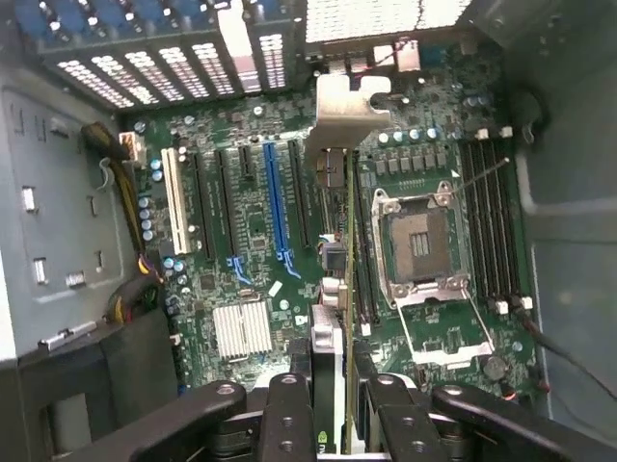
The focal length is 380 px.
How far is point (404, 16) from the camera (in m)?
0.262
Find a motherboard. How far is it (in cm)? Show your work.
Pixel: (243, 226)
Edge pixels: (161, 260), (520, 216)
Span in pixels = √((520 - 161)² + (260 - 216)²) = 362 px
Real span ≈ 30.7 cm
Depth = focal length · real span / span in pixels = 380 · 30.7 / 362 = 32.2 cm
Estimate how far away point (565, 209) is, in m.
0.274
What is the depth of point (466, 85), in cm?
32.3
